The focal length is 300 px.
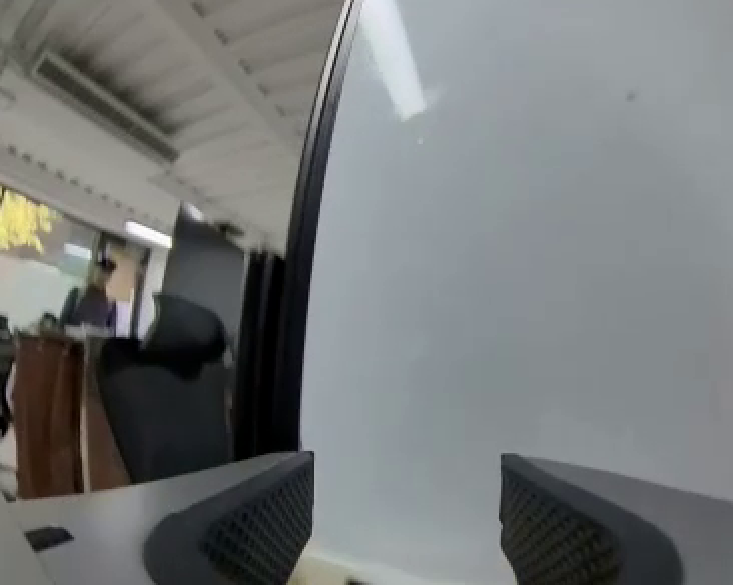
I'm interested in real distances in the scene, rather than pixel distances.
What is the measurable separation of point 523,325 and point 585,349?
0.104ft

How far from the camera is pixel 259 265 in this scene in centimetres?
17.6

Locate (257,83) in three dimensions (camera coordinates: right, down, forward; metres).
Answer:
(-0.889, -1.633, 2.074)

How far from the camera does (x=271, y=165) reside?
312.3cm

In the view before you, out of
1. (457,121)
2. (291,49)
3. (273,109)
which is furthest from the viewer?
(273,109)

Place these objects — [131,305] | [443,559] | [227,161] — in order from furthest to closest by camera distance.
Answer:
[131,305] → [227,161] → [443,559]

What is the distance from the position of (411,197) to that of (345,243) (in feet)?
0.15

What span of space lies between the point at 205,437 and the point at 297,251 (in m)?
0.82

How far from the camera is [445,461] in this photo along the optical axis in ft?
0.42

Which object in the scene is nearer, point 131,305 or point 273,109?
point 273,109

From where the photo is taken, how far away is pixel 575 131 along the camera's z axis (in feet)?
0.44

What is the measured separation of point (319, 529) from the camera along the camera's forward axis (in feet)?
0.46

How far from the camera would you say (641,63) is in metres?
0.12

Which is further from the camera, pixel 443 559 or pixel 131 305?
pixel 131 305

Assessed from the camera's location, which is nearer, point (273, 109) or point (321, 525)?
point (321, 525)

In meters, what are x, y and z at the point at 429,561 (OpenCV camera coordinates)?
(0.027, 0.132, 0.117)

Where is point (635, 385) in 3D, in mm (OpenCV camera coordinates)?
(122, 43, 104)

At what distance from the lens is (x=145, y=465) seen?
0.53 meters

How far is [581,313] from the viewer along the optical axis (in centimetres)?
11.9

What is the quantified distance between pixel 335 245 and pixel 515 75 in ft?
0.52

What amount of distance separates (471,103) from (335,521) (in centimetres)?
25.4

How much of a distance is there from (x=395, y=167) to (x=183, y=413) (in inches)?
32.47

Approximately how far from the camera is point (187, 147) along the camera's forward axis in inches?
111.27
